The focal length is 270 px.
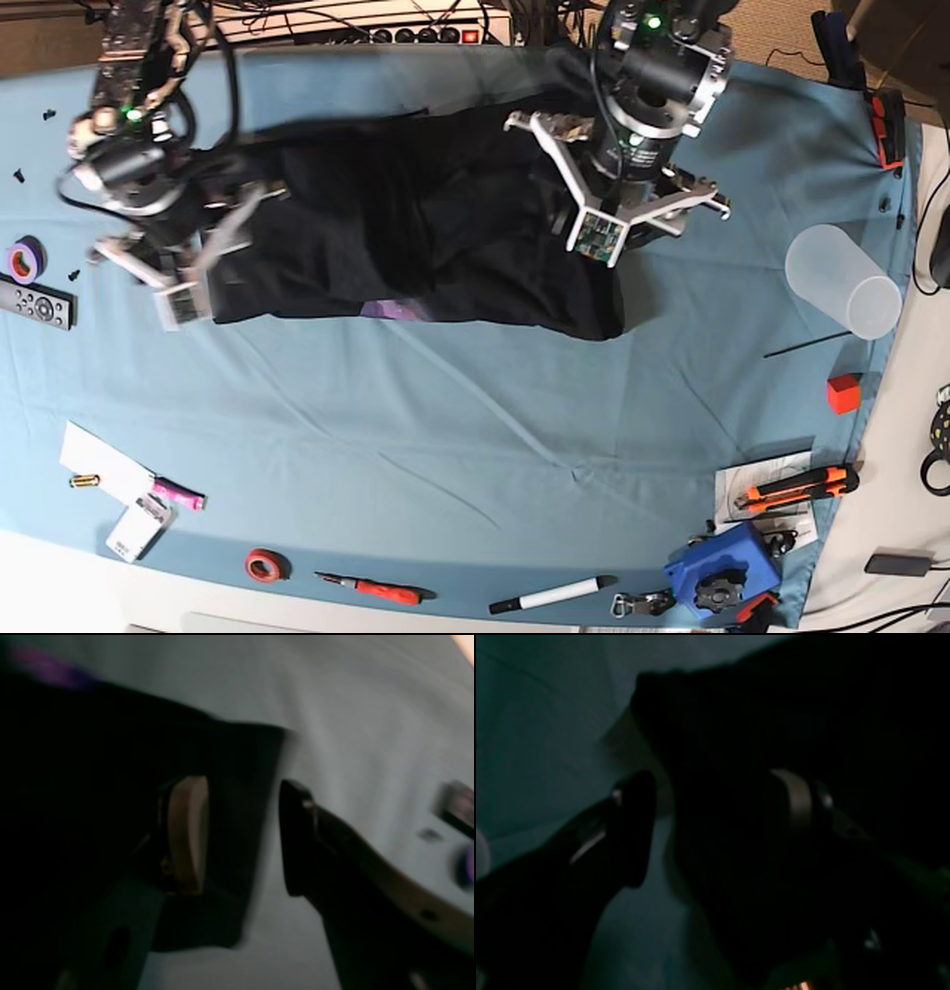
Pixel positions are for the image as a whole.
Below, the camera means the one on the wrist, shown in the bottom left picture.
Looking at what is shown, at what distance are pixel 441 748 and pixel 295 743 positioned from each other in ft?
0.61

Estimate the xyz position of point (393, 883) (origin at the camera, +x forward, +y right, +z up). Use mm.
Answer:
(61, 36, -16)

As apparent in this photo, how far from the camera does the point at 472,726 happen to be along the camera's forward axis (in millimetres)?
318

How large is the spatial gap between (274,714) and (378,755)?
12.1 cm

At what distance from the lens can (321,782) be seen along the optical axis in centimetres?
25.7

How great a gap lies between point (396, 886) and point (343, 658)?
0.28 m

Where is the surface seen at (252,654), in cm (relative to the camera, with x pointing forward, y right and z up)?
(24.1, 1.4, 14.1)

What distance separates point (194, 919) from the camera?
0.721ft

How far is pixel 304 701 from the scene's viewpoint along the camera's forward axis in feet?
0.84

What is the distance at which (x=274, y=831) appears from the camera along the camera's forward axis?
24.3cm

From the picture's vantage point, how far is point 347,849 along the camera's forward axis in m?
0.07

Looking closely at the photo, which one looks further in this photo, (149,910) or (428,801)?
(428,801)

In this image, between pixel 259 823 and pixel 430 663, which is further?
pixel 430 663

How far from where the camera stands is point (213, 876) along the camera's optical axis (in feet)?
0.74

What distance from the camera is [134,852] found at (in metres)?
0.07

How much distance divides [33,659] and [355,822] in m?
0.30

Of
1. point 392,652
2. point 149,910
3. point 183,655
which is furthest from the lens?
point 392,652
